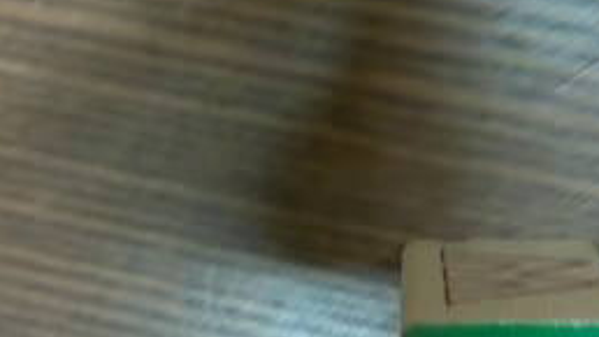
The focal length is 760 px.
(1) For the log: distance between point x=135, y=252 and point x=251, y=238? Answer in cm.
Solution: 2.0
(2) Does point x=251, y=238 lie beyond 6 cm of the camera? Reply YES or NO.
Solution: YES
(3) Give the depth of point x=135, y=252 relative to the camera. Answer in cm.
Solution: 12.6
